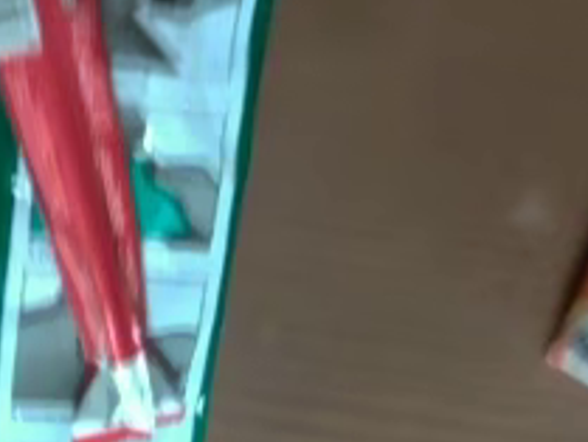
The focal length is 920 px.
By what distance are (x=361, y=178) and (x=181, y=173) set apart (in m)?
0.060

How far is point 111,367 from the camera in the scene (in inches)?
9.87

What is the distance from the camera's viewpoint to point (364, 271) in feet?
0.948

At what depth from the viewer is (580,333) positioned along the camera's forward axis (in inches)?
12.09

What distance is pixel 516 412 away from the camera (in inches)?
12.75

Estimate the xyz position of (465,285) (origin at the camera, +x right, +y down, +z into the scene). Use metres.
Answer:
(0.052, 0.021, 0.304)

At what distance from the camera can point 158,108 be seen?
0.787ft

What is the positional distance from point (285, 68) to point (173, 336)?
8.2 centimetres

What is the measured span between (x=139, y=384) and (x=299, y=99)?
9.3cm

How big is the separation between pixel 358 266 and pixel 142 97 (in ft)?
0.295

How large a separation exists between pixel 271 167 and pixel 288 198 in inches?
0.43

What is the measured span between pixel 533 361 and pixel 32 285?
6.76 inches

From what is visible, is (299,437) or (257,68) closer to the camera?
(257,68)

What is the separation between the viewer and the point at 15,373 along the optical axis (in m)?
0.240

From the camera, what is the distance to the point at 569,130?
305 millimetres

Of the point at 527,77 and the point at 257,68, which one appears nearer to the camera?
the point at 257,68

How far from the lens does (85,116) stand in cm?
22.3

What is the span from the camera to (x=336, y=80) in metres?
0.271

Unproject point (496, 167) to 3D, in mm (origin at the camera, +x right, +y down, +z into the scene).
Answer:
(59, -16, 298)

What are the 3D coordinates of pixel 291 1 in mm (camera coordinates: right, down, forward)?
(-2, -60, 260)
